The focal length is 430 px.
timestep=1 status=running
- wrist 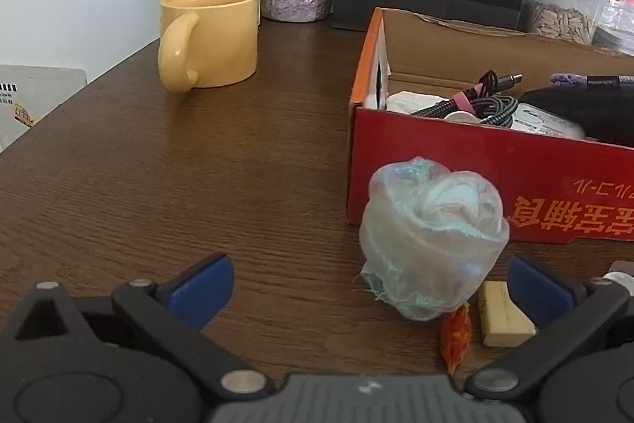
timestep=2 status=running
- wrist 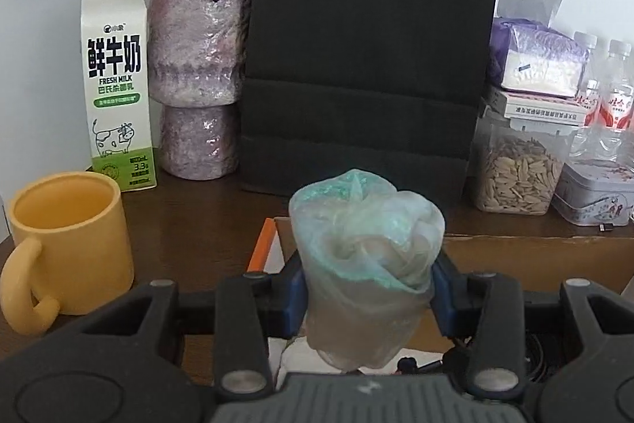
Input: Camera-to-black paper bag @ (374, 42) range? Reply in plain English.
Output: From the lens, the black paper bag @ (374, 42) is about 436 millimetres away.
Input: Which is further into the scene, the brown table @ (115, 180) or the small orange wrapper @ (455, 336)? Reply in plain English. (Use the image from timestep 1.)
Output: Of the brown table @ (115, 180) and the small orange wrapper @ (455, 336), the more remote from the camera is the brown table.
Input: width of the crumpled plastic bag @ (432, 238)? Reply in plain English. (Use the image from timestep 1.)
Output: From the image, the width of the crumpled plastic bag @ (432, 238) is estimated at 59 millimetres.
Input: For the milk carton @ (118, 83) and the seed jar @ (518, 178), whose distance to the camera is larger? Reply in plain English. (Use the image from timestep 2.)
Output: Of the two, the milk carton @ (118, 83) and the seed jar @ (518, 178), the farther is the seed jar.
